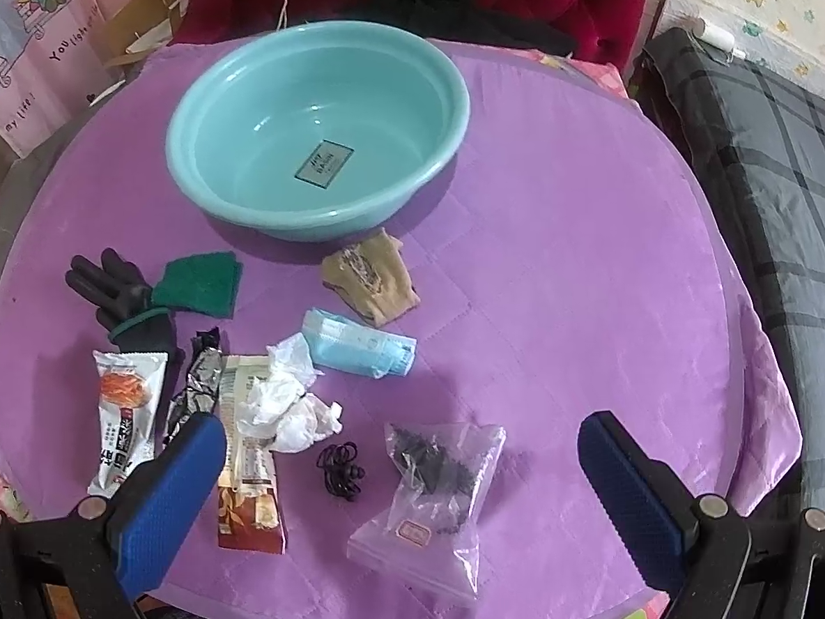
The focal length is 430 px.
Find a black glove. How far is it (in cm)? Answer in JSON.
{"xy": [116, 295], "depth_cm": 32.2}
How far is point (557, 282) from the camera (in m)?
0.361
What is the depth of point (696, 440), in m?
0.291
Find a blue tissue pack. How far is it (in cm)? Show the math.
Pixel: (358, 348)
Opposite edges: (301, 333), (412, 364)
Size in pixels = √((412 − 301)² + (364 − 333)²) = 115 px
Physical size ≈ 9.0 cm
Depth = focal length × physical size / size in pixels = 430 × 9.0 / 115 = 33.7 cm
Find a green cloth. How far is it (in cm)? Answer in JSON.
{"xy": [201, 284], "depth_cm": 35.2}
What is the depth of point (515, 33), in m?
0.881
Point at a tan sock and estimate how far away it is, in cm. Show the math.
Pixel: (371, 278)
Opposite edges: (352, 244), (391, 321)
Size in pixels = √((391 − 352)² + (321 − 244)²) = 86 px
Physical size ≈ 7.0 cm
Depth = focal length × physical size / size in pixels = 430 × 7.0 / 86 = 35.0 cm
